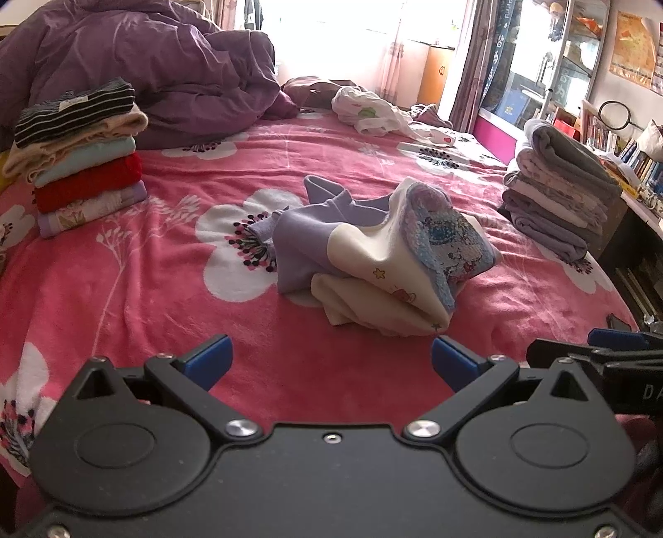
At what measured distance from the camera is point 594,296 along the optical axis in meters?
0.430

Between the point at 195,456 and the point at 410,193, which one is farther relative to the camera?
the point at 410,193

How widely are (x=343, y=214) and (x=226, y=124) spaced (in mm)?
490

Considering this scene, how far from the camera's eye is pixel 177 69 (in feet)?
1.793

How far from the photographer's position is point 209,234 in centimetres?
39.9

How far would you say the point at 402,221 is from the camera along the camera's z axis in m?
0.266

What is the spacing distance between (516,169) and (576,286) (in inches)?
10.47

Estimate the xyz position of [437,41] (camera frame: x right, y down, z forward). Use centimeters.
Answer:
(118.8, -257.0, 267.0)

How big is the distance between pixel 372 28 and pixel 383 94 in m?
0.839

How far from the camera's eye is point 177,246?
1.231 feet

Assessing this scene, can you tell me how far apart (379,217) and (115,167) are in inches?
16.19

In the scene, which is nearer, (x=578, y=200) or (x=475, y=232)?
(x=475, y=232)

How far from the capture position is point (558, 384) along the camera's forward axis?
69 mm

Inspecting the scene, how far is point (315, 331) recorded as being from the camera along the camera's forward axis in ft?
1.054

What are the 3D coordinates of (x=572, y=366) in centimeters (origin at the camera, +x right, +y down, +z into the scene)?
(7.5, 3.1, 7.1)

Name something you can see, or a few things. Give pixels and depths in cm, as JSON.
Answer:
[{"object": "pink flowered bed", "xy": [124, 282], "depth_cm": 31.5}, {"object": "purple duvet", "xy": [145, 70], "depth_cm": 49.4}]

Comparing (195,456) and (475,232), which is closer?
(195,456)

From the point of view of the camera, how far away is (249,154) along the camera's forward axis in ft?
2.065
